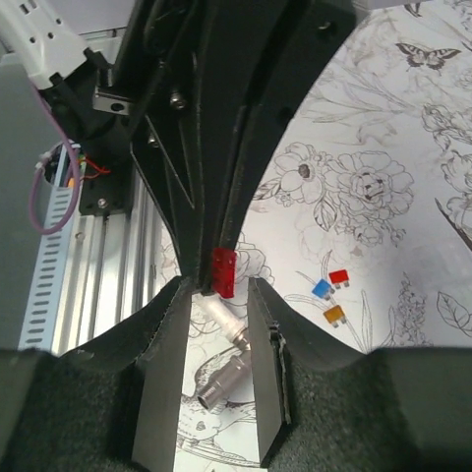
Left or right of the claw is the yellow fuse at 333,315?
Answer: right
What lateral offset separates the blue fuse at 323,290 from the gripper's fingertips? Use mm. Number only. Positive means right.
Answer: 111
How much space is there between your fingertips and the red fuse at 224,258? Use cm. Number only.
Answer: 1.5
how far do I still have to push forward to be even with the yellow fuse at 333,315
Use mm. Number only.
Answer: 112
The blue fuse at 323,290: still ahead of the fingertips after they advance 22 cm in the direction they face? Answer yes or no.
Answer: No.
